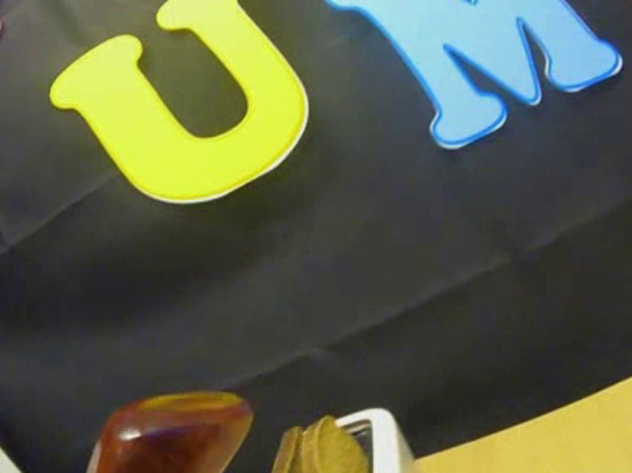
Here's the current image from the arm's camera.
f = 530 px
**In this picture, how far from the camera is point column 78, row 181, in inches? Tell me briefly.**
From where the picture was taken, point column 78, row 181 is about 31.1 in away.

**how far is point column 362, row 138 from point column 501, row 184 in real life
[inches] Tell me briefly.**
The estimated distance from point column 362, row 138 to point column 501, row 184 is 8.3 in.

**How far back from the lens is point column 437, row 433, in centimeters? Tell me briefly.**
Seen from the camera, point column 437, row 433 lies at a depth of 79.1 cm.

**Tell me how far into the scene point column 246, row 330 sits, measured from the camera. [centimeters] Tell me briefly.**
From the viewpoint of this photo, point column 246, row 330 is 79.7 cm away.

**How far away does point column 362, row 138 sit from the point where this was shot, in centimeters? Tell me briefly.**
The distance between the lens and point column 362, row 138 is 73.6 cm.

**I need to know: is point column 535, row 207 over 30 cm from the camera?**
Yes.

